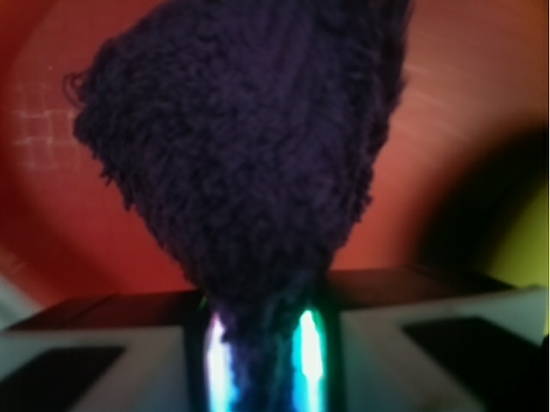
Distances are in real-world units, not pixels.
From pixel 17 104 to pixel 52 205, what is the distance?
0.114 feet

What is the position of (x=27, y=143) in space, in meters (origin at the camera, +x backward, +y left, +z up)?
(-0.087, 0.077, 0.022)

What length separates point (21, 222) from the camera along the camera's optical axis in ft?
0.296

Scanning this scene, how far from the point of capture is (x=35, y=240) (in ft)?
0.303

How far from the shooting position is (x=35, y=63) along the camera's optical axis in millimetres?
80

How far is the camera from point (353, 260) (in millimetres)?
106

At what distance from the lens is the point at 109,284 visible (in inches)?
4.05

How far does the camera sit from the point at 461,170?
3.66 inches

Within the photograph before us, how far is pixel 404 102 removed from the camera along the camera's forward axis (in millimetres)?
87

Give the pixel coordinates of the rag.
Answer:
(249,146)

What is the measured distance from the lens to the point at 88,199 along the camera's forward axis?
0.309ft

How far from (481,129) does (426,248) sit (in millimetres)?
45

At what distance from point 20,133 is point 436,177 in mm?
140

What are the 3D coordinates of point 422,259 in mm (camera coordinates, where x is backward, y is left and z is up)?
(-103, -60, -18)

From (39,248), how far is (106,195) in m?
0.030
